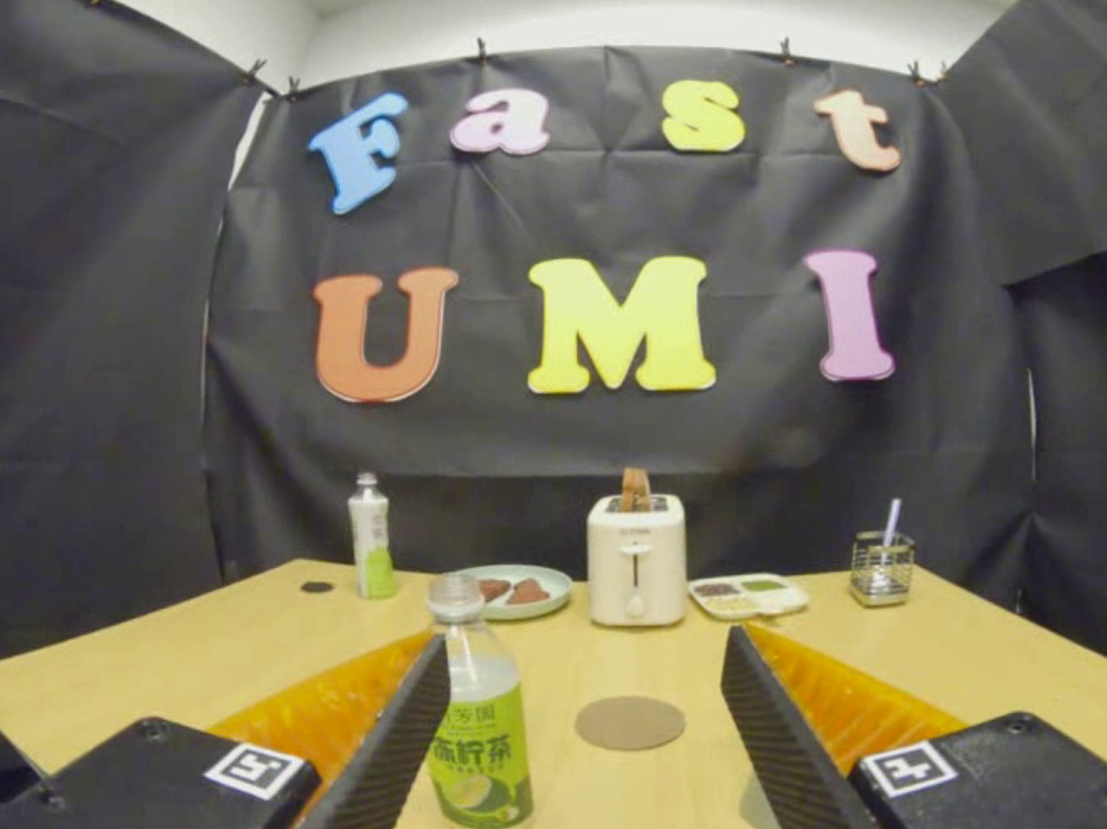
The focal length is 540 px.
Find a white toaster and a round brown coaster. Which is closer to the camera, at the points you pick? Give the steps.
White toaster: at (636, 562), depth ≈ 64.4 cm
Round brown coaster: at (631, 723), depth ≈ 39.5 cm
Comparison: 39.5 < 64.4
Answer: round brown coaster
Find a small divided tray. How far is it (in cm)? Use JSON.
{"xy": [746, 597], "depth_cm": 70.8}
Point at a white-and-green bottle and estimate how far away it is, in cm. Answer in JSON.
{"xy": [370, 537], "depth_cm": 74.1}
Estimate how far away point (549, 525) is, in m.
0.953
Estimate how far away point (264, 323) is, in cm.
99.6
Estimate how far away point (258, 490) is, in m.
0.986
